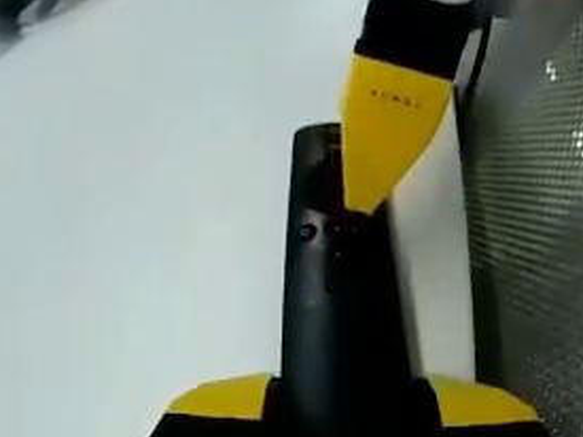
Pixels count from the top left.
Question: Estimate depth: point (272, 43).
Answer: Roughly 29.8 cm.

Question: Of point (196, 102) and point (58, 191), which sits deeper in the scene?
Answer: Point (196, 102) is the more distant one.

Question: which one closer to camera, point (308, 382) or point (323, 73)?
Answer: Point (308, 382) is closer.

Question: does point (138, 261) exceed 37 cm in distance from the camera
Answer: No

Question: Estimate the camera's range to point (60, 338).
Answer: Roughly 15.3 cm from the viewpoint.

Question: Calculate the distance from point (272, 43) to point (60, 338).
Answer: Estimated: 23.5 cm.

